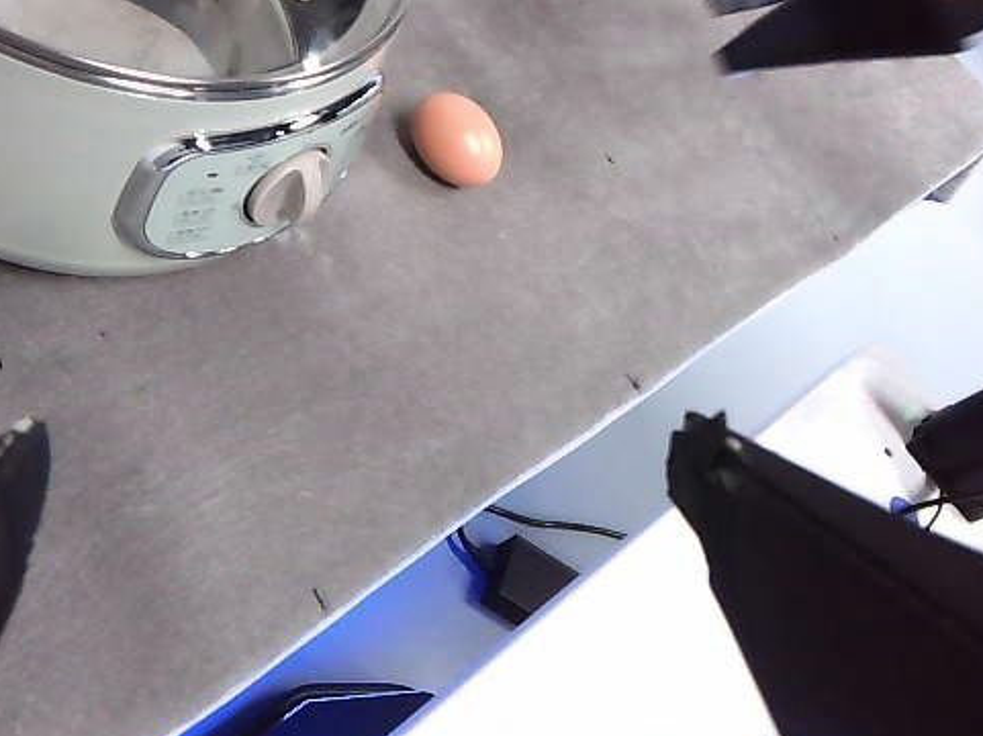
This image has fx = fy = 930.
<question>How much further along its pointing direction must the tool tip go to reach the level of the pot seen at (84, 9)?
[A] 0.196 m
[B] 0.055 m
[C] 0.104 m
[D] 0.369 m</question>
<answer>D</answer>
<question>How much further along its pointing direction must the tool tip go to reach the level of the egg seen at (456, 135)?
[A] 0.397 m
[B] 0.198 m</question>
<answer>A</answer>
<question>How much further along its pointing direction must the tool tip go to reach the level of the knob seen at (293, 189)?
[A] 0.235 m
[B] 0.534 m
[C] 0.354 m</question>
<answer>A</answer>
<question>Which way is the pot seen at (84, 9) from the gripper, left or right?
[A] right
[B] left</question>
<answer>B</answer>
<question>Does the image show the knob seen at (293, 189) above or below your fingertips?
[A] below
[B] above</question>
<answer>B</answer>
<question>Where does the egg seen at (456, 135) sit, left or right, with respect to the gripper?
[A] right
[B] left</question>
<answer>A</answer>
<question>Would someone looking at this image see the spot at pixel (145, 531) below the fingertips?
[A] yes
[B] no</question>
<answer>A</answer>
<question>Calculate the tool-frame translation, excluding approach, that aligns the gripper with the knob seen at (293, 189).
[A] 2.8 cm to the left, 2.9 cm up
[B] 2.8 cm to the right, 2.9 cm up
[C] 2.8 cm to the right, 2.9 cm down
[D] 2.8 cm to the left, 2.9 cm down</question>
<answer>D</answer>
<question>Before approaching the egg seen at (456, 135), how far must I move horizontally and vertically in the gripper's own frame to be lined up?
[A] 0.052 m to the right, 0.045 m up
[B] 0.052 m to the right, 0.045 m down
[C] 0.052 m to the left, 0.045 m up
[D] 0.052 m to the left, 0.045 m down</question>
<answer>B</answer>
